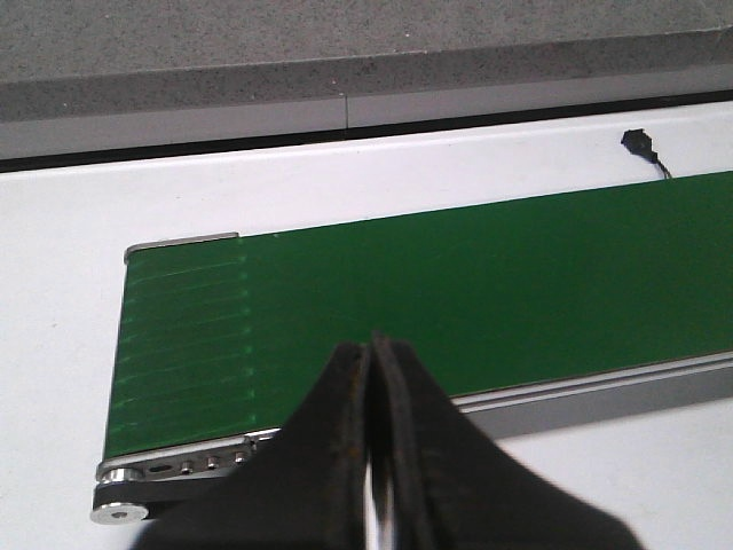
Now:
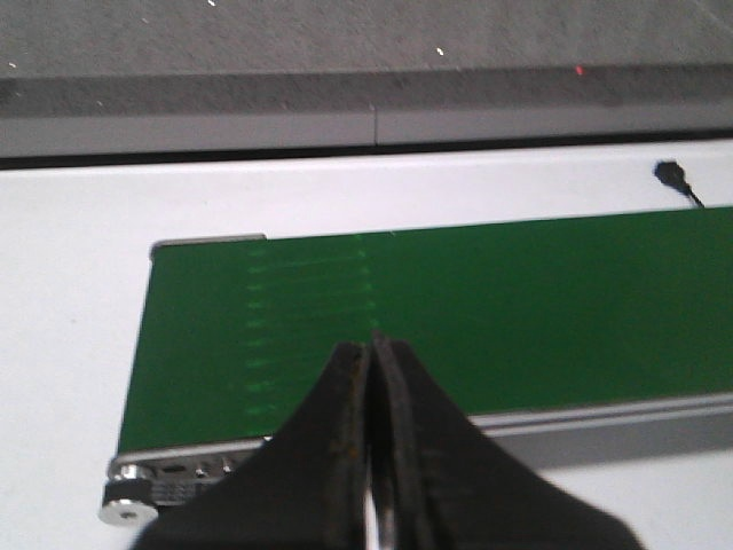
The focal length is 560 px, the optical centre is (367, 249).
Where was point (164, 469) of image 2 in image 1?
[150, 469]
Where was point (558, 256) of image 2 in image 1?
[529, 235]
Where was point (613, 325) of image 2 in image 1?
[583, 301]
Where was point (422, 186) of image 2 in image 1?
[396, 170]
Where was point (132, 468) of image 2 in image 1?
[120, 471]
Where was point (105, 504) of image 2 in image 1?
[97, 508]
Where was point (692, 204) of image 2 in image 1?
[658, 172]
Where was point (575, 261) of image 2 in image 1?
[546, 240]
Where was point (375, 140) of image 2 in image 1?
[346, 124]
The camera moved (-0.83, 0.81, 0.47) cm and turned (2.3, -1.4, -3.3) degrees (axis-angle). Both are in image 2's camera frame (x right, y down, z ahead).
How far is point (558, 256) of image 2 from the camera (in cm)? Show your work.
Same point in image 1: (529, 235)
Lens distortion: small
With the camera's turn undone = (529, 235) rotated by (-2.3, 1.4, 3.3) degrees = (544, 267)
Shift in x = 544 - 558 = -14 px
Pixels from centre = 544 - 367 = 177 px
Depth = (focal length * move right - pixels from centre * move ahead) / shift = (560 * (-0.83) - 177 * 0.47) / (-14) = (-464.8 - 83.19) / (-14) = -547.99 / (-14) = 39.1 cm
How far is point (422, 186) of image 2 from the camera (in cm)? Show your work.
Same point in image 1: (396, 170)
Lens distortion: small
With the camera's turn undone = (396, 170) rotated by (-2.3, 1.4, 3.3) degrees = (413, 195)
Shift in x = 413 - 422 = -9 px, too small to triangulate
Estimated depth ≈ 55.3 cm
